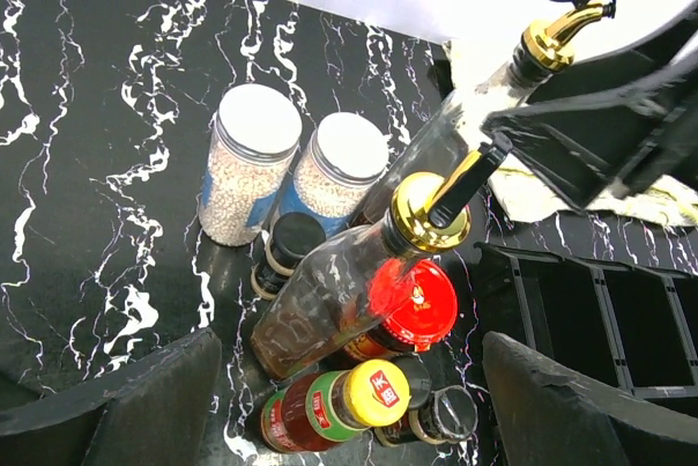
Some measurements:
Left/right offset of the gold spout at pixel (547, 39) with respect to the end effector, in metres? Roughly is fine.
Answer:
0.11 m to the right
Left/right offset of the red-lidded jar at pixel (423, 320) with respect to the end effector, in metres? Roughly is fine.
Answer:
0.05 m to the right
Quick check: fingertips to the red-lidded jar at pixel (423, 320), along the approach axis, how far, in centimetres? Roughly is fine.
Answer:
approximately 10 cm
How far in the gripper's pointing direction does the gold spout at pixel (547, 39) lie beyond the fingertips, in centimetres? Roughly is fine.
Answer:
approximately 20 cm
